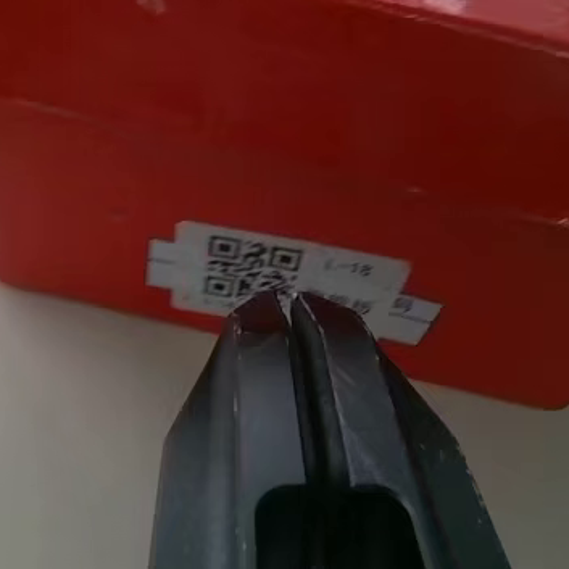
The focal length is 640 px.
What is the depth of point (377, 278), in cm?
11.1
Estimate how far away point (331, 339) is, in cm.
7.5
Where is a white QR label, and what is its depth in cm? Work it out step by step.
Pixel: (213, 266)
Edges: (148, 259), (439, 306)
Span in the image = sqrt((439 - 148)^2 + (306 - 259)^2) = 295 px
Real span ≈ 5.4 cm
Depth = focal length * real span / span in the image = 640 * 5.4 / 295 = 11.7 cm
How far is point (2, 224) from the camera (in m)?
0.117
